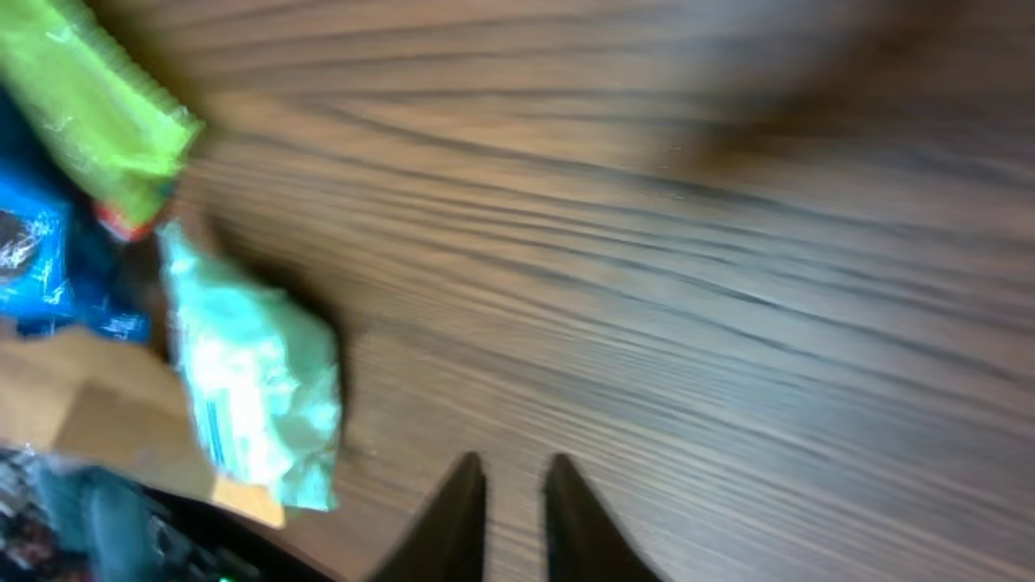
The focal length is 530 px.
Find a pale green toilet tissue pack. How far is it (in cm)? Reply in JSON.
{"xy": [256, 350], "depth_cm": 18.1}
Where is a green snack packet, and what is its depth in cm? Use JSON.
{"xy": [117, 130], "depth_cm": 16.8}
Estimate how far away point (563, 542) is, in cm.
6.6
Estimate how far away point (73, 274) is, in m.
0.203
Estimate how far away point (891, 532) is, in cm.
13.0
